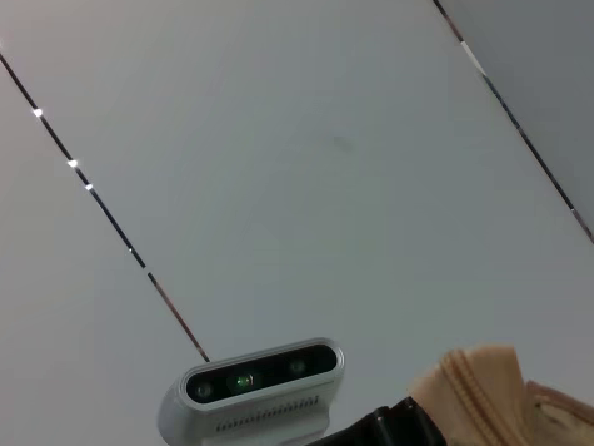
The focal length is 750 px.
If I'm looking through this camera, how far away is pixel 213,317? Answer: 0.770 meters.
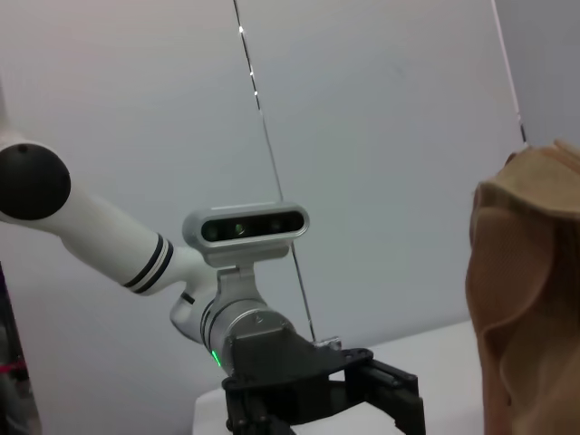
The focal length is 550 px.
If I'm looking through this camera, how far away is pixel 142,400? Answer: 0.831 meters.
